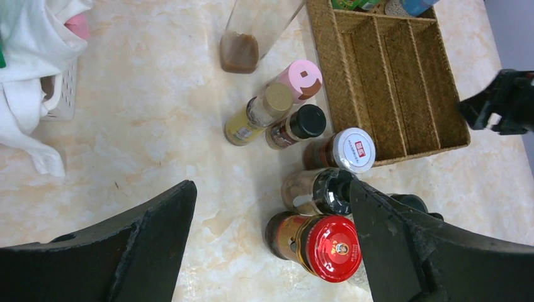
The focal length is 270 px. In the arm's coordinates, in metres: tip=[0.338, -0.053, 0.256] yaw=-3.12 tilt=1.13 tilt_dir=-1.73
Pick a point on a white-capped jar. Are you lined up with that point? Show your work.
White-capped jar: pixel (346, 151)
Going straight down, the gripper lands at: (207, 202)
Error right in the image ≈ 0.156 m
Error up in the image ≈ 0.064 m
Image right, in the arm's axes = (cos(yaw), sin(yaw)) = (cos(-3.12), sin(-3.12)) = (-1.000, -0.022)
Image up, in the arm's axes = (-sin(yaw), cos(yaw)) = (0.022, -1.000)
Move = error right × image right + error up × image up = 0.156 × (-1.000, -0.022) + 0.064 × (0.022, -1.000) = (-0.155, -0.067) m
Target = tip + move = (0.338, -0.053) + (-0.155, -0.067) = (0.183, -0.120) m
Distance to move = √((-0.155)² + (-0.067)²) = 0.169 m
Lined up (within 0.02 m)? 0.169 ≥ 0.02, so no
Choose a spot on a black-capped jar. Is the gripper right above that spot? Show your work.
Black-capped jar: pixel (303, 126)
Going straight down, the gripper lands at: (207, 202)
Error right in the image ≈ 0.091 m
Error up in the image ≈ 0.086 m
Image right, in the arm's axes = (cos(yaw), sin(yaw)) = (cos(-3.12), sin(-3.12)) = (-1.000, -0.022)
Image up, in the arm's axes = (-sin(yaw), cos(yaw)) = (0.022, -1.000)
Move = error right × image right + error up × image up = 0.091 × (-1.000, -0.022) + 0.086 × (0.022, -1.000) = (-0.089, -0.088) m
Target = tip + move = (0.338, -0.053) + (-0.089, -0.088) = (0.249, -0.141) m
Distance to move = √((-0.089)² + (-0.088)²) = 0.125 m
Lined up (within 0.02 m)? 0.125 ≥ 0.02, so no
